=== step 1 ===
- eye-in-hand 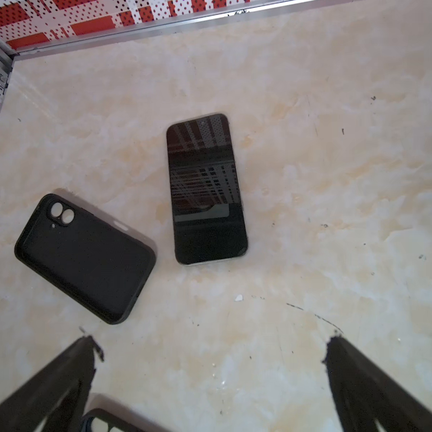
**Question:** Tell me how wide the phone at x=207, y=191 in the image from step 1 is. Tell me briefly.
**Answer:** Approximately 2.7 in.

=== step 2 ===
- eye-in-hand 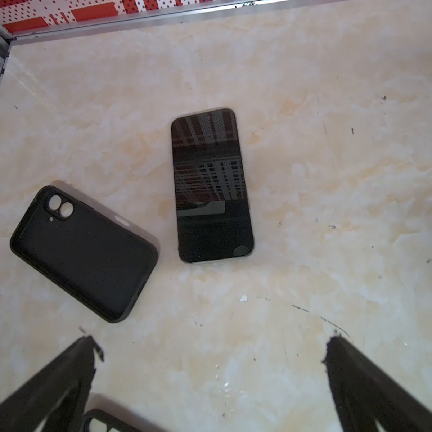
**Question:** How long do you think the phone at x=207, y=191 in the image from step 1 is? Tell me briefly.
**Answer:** 5.7 in, roughly.

